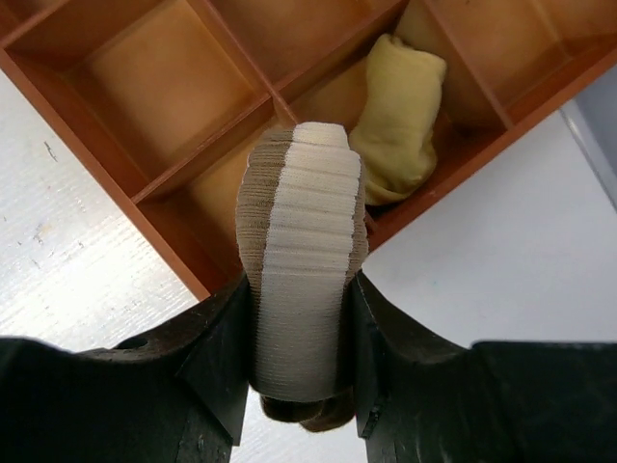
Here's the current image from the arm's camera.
<question>If objects in the photo were listed from top to bottom, which of the rolled mustard-yellow sock at (x=400, y=121) or the rolled brown-and-tan striped sock at (x=303, y=289) would come earlier?
(A) the rolled mustard-yellow sock (B) the rolled brown-and-tan striped sock</question>
<answer>(A) the rolled mustard-yellow sock</answer>
<question>The rolled brown-and-tan striped sock at (x=303, y=289) is not as close as the rolled mustard-yellow sock at (x=400, y=121) to which side edge of the photo, right or left?
(A) left (B) right</question>
<answer>(B) right</answer>
<question>If a caption for this image read 'the rolled mustard-yellow sock at (x=400, y=121) is on the left, the rolled brown-and-tan striped sock at (x=303, y=289) is on the right', would the caption contain an error?
(A) no (B) yes</question>
<answer>(B) yes</answer>
<question>Of the statements the rolled brown-and-tan striped sock at (x=303, y=289) is nearer or the rolled mustard-yellow sock at (x=400, y=121) is nearer, regarding closeness to the lens, which one is an error?
(A) the rolled brown-and-tan striped sock is nearer (B) the rolled mustard-yellow sock is nearer</question>
<answer>(B) the rolled mustard-yellow sock is nearer</answer>
<question>If the rolled mustard-yellow sock at (x=400, y=121) gets picked up only if it is not closer to the camera than the rolled brown-and-tan striped sock at (x=303, y=289), does the rolled mustard-yellow sock at (x=400, y=121) get picked up?
(A) yes (B) no</question>
<answer>(A) yes</answer>
